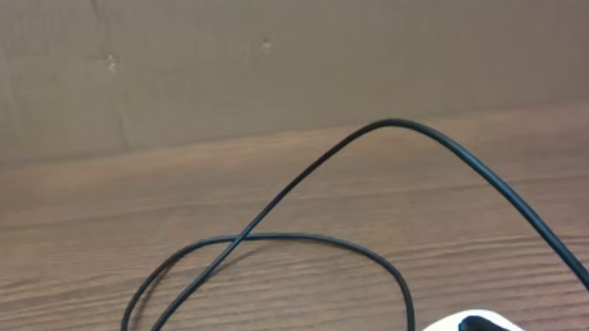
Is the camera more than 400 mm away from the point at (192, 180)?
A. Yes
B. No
A
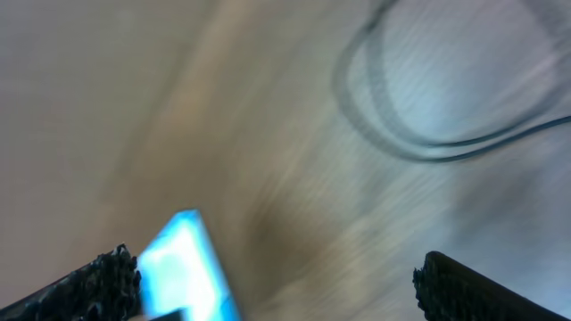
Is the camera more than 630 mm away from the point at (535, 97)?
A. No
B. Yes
A
